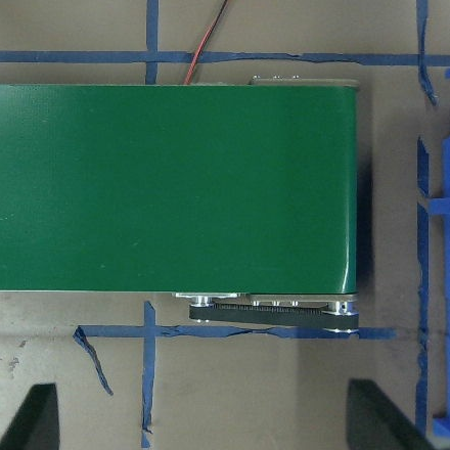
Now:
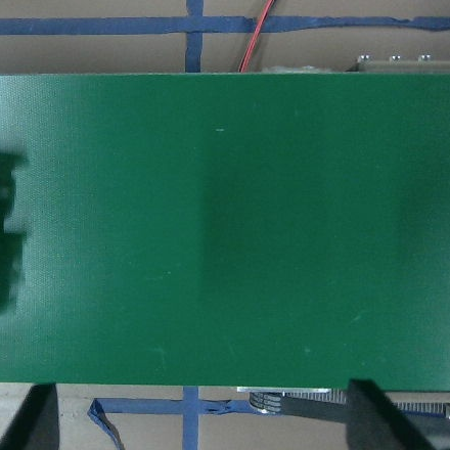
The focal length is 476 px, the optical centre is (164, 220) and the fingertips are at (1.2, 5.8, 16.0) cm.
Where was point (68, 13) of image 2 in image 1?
[63, 48]
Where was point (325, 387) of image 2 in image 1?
[234, 291]
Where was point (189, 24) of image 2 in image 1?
[148, 56]
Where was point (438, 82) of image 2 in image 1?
[301, 92]
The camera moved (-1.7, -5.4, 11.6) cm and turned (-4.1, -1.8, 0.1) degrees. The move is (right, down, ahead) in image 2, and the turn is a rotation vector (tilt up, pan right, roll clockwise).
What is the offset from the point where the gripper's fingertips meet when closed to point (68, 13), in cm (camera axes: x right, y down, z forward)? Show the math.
In image 1: (63, 48)
Lens distortion: small
With the camera's turn undone = (63, 48) rotated by (4.1, 1.8, -0.1) degrees = (76, 10)
Disparity in x = 76 - 68 = 8 px, too small to triangulate
Depth by eye ≈ 29.2 cm
Right of the camera = (x - centre x) * depth / focal length = (68 - 164) * 29.2 / 476 = -5.9 cm
Down from the camera = (y - centre y) * depth / focal length = (13 - 220) * 29.2 / 476 = -12.7 cm
From the fingertips = (right, down, depth) - fingertips = (-5.9, -12.7, 29.2) - (1.2, 5.8, 16.0) = (-7.1, -18.5, 13.2) cm
Is that point where the fingertips would close? no
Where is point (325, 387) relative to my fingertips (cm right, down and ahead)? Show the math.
In image 1: (234, 291)
Lens distortion: small
With the camera's turn undone = (234, 291) rotated by (4.1, 1.8, -0.1) degrees = (249, 257)
Disparity in y = 257 - 387 = -130 px
Pixels from centre = 257 - 220 = 37 px
Depth = (focal length * move down - pixels from centre * move ahead) / disparity = (476 * (-5.4) - 37 * 11.6) / (-130) = (-2570.4 - 429.2) / (-130) = -2999.6 / (-130) = 23.1 cm
Right of the camera = (x - centre x) * depth / focal length = (325 - 164) * 23.1 / 476 = 7.8 cm
Down from the camera = (y - centre y) * depth / focal length = (387 - 220) * 23.1 / 476 = 8.1 cm
From the fingertips = (right, down, depth) - fingertips = (7.8, 8.1, 23.1) - (1.2, 5.8, 16.0) = (6.6, 2.3, 7.1) cm
Is that point where the fingertips would close? no
